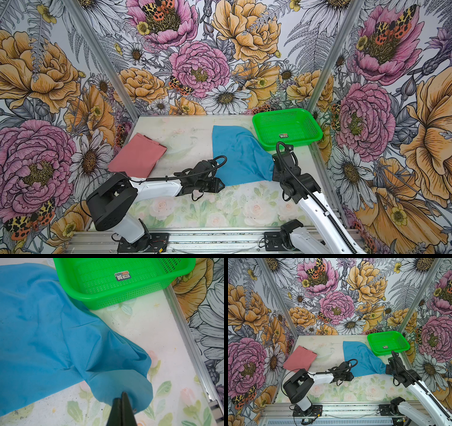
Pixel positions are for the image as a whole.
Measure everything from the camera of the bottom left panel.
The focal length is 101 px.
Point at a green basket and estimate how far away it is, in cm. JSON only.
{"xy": [120, 263], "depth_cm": 37.9}
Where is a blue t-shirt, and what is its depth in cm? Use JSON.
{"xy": [25, 322], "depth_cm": 27.9}
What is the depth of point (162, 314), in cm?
34.0
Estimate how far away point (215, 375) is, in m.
0.33
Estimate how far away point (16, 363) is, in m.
0.25
